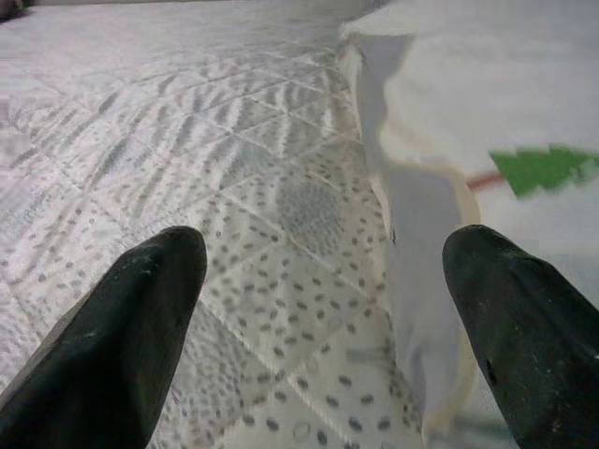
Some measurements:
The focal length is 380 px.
Which is closer to the camera if you compare the surface at (419,192) and the surface at (72,56)?
Options: the surface at (72,56) | the surface at (419,192)
Answer: the surface at (419,192)
In this picture, how far from the camera is the surface at (185,186)?
Options: 223 mm | 736 mm | 405 mm | 123 mm
Answer: 405 mm
What's the z-distance of the surface at (200,350) from the camera?
Options: 456 mm | 257 mm
Answer: 257 mm
Depth of the surface at (79,192) from the viewer?
Options: 261 mm | 404 mm
Answer: 404 mm
